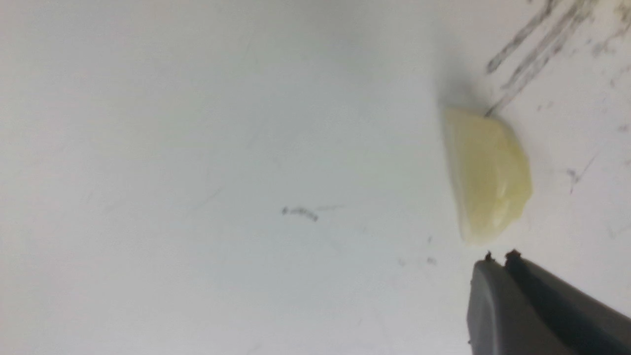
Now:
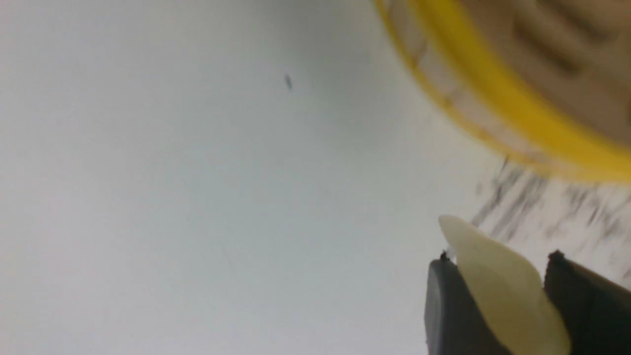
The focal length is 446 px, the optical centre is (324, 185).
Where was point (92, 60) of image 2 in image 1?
out of view
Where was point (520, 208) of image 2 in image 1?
[570, 21]
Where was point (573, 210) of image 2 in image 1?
[623, 28]
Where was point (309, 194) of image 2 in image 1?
out of view
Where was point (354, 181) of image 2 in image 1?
out of view
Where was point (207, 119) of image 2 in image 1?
out of view
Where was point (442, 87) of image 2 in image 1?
out of view
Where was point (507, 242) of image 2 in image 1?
[552, 59]
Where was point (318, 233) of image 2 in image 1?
[355, 34]
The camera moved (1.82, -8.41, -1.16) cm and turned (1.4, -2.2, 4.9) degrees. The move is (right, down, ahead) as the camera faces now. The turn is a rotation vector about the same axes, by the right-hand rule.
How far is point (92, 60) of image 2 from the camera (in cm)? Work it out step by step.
Match in image 1: out of view, so can't triangulate
Depth by eye ≈ 20.0 cm
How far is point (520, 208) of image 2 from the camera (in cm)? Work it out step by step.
Match in image 1: (570, 21)
Lens distortion: small
With the camera's turn undone = (570, 21) rotated by (-1.4, 2.2, -4.9) degrees = (576, 9)
Parallax in y = 9 − 208 = -199 px
Pixels from centre = 9 − 185 = -176 px
Depth = (focal length × move down − pixels from centre × move ahead) ÷ parallax = (446 × (-8.41) − (-176) × (-1.16)) ÷ (-199) = (-3750.86 − 204.16) ÷ (-199) = -3955.02 ÷ (-199) = 19.9 cm
